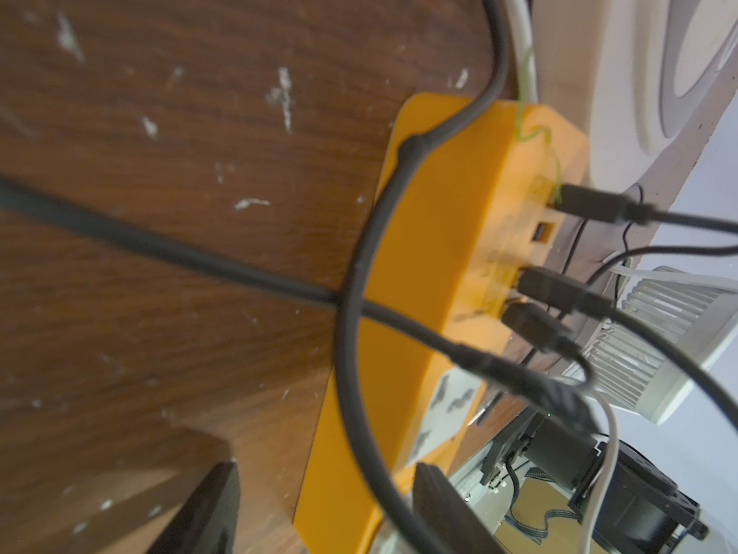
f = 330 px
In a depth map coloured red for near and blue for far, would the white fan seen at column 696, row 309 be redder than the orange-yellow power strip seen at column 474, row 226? No
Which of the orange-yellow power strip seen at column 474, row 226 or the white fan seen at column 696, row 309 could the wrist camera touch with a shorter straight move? The orange-yellow power strip
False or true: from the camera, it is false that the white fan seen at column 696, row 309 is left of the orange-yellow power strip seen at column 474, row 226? True
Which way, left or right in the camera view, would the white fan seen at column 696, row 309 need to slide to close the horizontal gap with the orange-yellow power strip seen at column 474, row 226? Left
